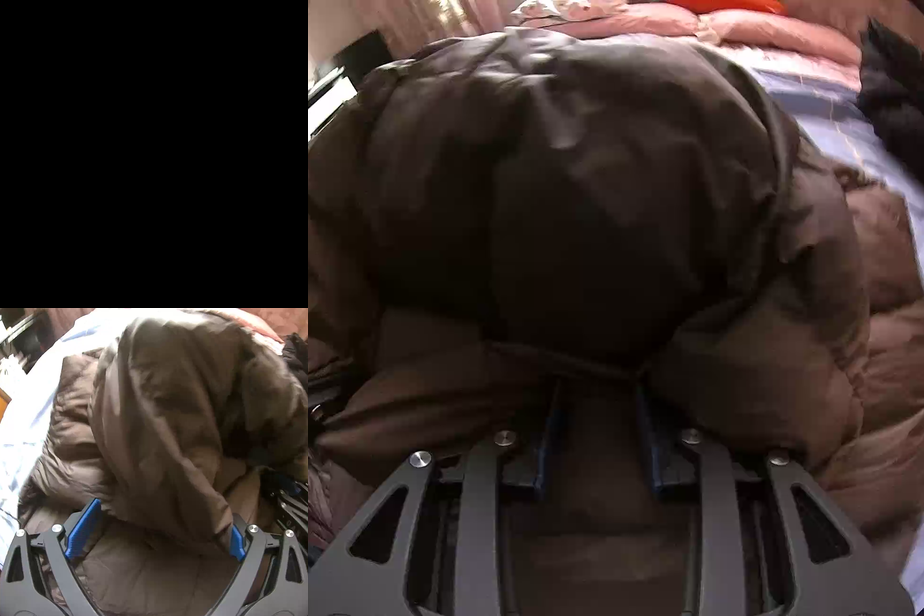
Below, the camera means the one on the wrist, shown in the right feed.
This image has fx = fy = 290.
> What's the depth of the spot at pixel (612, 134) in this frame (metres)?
Depth: 0.077 metres.
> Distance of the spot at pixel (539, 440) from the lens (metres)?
It's roughly 0.072 metres from the lens.
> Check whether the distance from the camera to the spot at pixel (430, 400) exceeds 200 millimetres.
no
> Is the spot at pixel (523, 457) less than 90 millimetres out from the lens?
yes
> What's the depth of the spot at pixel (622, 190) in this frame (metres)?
0.079 metres or so.
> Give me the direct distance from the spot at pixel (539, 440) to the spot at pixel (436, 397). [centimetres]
Looks like 4.5 centimetres.
